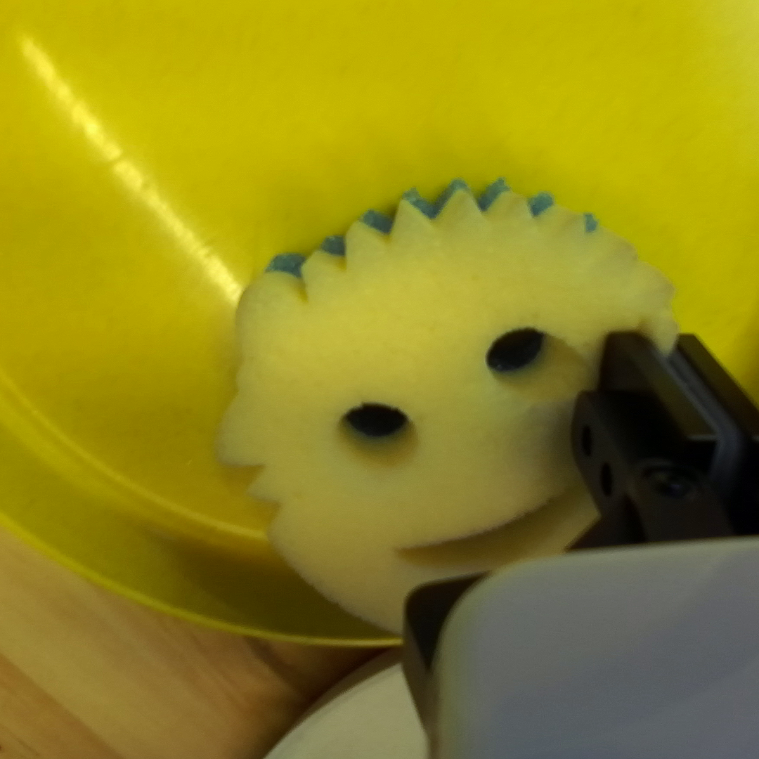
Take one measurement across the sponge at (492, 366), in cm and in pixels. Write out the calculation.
True size ≈ 9.9 cm
Edge pixels: (249, 488), (668, 279)
Size in pixels = √((668 − 249)² + (488 − 279)²) = 468 px
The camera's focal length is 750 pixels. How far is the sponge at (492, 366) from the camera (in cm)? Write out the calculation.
Distance = focal length × true size / size in pixels = 750 × 9.9 / 468 = 15.9 cm
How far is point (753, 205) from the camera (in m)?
0.176
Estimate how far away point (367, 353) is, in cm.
15.6
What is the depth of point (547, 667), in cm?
6.9
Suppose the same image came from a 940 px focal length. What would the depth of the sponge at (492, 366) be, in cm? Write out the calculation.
Distance = focal length × true size / size in pixels = 940 × 9.9 / 468 = 19.9 cm
